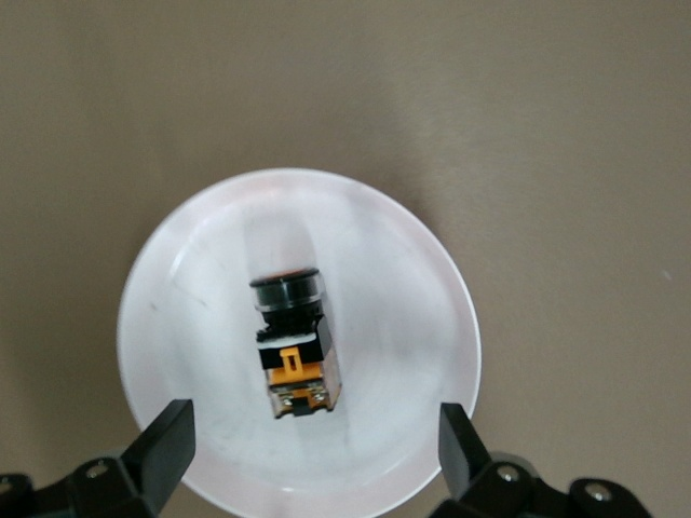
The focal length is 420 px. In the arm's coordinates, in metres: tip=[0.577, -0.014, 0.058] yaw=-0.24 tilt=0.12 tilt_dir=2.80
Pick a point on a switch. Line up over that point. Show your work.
Switch: at (294, 343)
Going straight down, the gripper lands at: (333, 378)
Gap right in the image ≈ -0.016 m
Gap up in the image ≈ 0.020 m
Image right, in the arm's axes = (cos(yaw), sin(yaw)) = (cos(-0.24), sin(-0.24)) = (0.971, -0.238)
Image up, in the arm's axes = (-sin(yaw), cos(yaw)) = (0.238, 0.971)
Move = gap right × image right + gap up × image up = -0.016 × (0.971, -0.238) + 0.020 × (0.238, 0.971) = (-0.011, 0.023) m
Goal = tip + move = (0.577, -0.014) + (-0.011, 0.023) = (0.566, 0.009) m
Length of the move = √((-0.011)² + 0.023²) = 0.025 m
Already lined up (within 0.02 m)? 0.025 ≥ 0.02, so no
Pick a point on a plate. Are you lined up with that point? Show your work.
Plate: at (421, 325)
Going straight down, the gripper lands at: (333, 378)
Gap right in the image ≈ 0.042 m
Gap up in the image ≈ 0.021 m
Image right, in the arm's axes = (cos(yaw), sin(yaw)) = (cos(-0.24), sin(-0.24)) = (0.971, -0.238)
Image up, in the arm's axes = (-sin(yaw), cos(yaw)) = (0.238, 0.971)
Move = gap right × image right + gap up × image up = 0.042 × (0.971, -0.238) + 0.021 × (0.238, 0.971) = (0.046, 0.010) m
Goal = tip + move = (0.577, -0.014) + (0.046, 0.010) = (0.623, -0.004) m
Length of the move = √(0.046² + 0.010²) = 0.047 m
Lined up (within 0.02 m)? 0.047 ≥ 0.02, so no
